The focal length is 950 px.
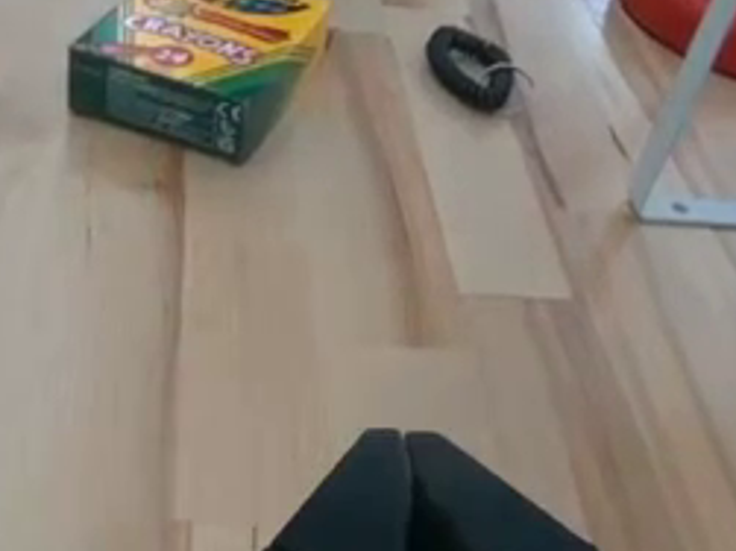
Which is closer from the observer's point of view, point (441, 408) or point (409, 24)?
point (441, 408)

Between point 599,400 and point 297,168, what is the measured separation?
0.142 meters

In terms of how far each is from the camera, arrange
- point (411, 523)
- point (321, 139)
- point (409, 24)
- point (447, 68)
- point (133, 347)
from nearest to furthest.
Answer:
point (411, 523)
point (133, 347)
point (321, 139)
point (447, 68)
point (409, 24)

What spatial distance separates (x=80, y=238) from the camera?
0.313 meters

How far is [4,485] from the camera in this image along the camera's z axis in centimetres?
23.9

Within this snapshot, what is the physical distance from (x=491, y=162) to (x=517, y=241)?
49 mm

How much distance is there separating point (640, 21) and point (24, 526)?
410 mm

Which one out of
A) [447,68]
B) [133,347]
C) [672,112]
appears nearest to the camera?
[133,347]

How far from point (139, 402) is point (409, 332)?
0.090 meters

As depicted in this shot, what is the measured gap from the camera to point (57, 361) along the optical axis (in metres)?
0.271

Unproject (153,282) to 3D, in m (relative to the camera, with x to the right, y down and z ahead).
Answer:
(-0.069, 0.003, 0.304)

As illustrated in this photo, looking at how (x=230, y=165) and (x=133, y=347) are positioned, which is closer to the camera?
(x=133, y=347)

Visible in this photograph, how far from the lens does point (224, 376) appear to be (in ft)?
0.916

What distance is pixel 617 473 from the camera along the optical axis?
10.99 inches

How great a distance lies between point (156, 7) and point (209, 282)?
0.134 metres

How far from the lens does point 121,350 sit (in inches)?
11.01

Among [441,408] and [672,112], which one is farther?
[672,112]

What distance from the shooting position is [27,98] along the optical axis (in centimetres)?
36.5

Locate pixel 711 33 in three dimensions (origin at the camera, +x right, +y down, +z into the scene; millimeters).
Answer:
(116, -81, 328)

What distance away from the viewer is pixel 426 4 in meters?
0.486

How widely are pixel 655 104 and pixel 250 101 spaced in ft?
0.675

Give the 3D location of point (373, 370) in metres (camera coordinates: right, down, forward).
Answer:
(0.001, 0.030, 0.293)

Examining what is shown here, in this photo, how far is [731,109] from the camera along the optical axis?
1.511 feet
